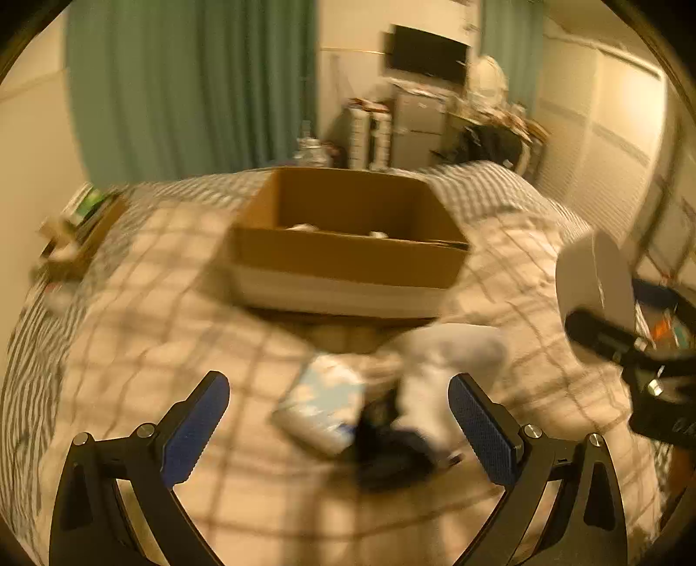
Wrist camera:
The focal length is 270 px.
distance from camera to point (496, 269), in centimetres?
30.1 centimetres
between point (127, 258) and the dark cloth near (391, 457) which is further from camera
point (127, 258)
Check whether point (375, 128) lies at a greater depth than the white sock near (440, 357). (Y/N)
Y
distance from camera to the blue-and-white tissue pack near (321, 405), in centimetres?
17.2 centimetres
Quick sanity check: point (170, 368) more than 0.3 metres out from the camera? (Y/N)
N
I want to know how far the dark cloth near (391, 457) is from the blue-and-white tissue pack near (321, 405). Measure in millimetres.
59 millimetres
